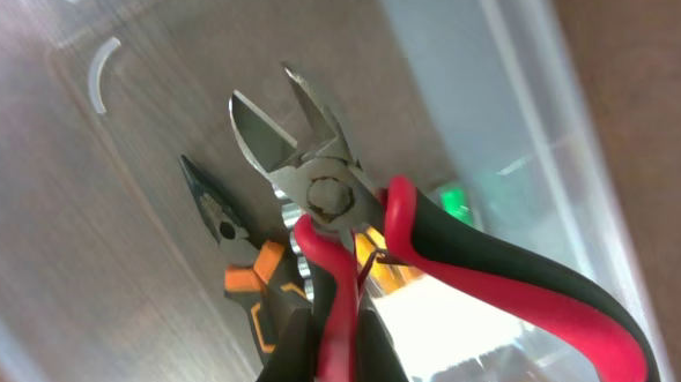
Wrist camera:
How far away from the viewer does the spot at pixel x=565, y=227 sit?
around 22.5 centimetres
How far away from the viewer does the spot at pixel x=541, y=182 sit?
around 21.8 centimetres
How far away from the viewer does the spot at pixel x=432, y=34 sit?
around 19.7 centimetres
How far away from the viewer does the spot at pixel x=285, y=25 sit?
around 19.2 centimetres
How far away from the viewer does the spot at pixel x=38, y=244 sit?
around 20.4 centimetres
